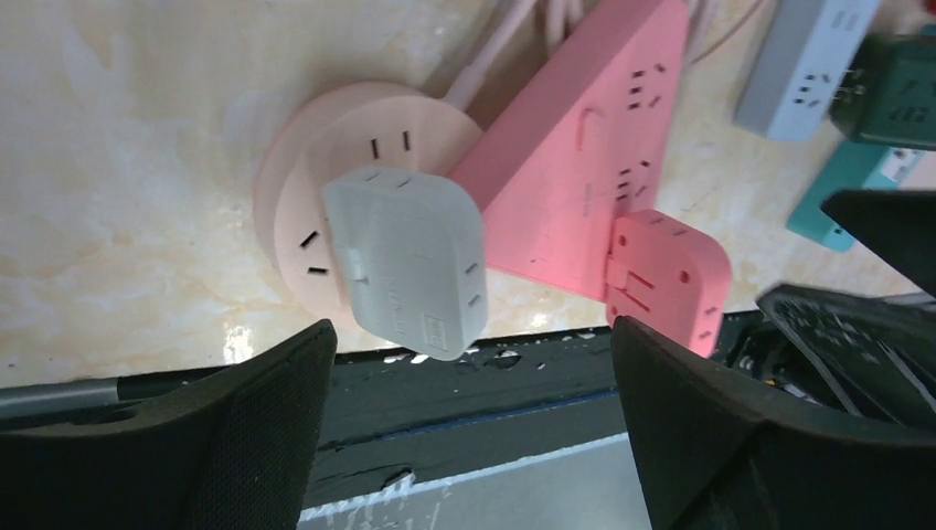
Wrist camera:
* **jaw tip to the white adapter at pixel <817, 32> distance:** 9.6 inches
